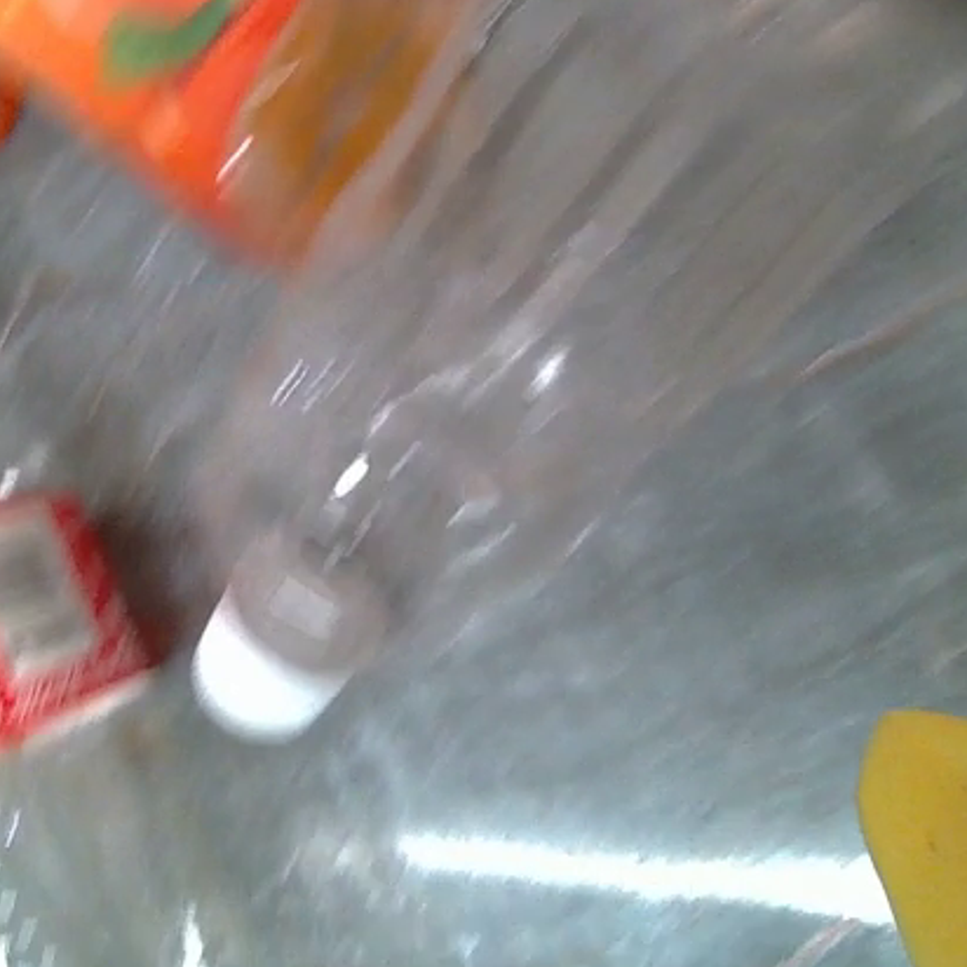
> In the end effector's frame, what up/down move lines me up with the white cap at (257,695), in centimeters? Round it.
5 down
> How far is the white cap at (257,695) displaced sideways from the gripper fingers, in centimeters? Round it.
3 to the left
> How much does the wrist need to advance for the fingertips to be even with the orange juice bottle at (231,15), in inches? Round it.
3
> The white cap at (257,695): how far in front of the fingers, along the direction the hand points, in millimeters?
64
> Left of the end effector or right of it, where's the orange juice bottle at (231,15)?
left
